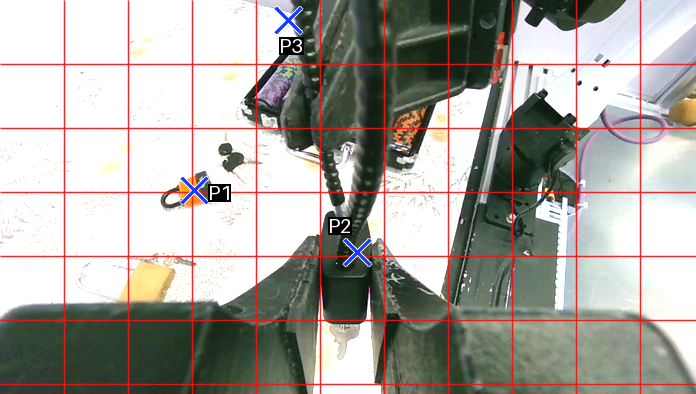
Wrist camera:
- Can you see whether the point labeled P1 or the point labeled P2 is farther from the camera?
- the point labeled P1
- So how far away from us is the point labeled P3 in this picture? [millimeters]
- 775 mm
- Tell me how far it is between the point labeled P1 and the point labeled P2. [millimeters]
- 434 mm
